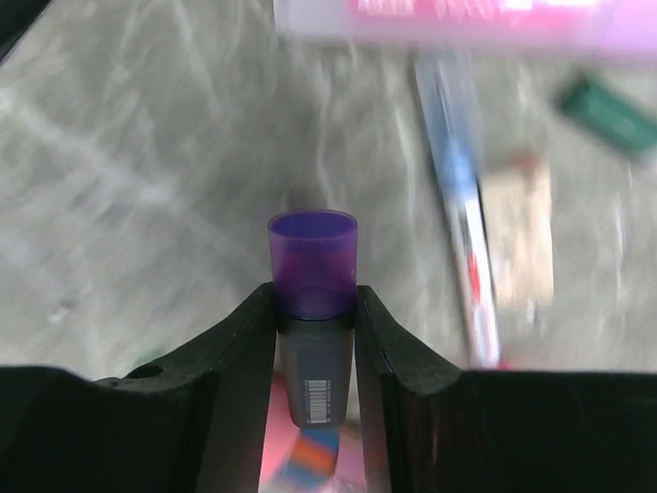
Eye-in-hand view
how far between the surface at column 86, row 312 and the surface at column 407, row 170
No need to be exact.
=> 154mm
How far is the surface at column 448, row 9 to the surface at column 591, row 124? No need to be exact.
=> roughly 56mm
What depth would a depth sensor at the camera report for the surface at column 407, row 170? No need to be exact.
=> Around 138mm.
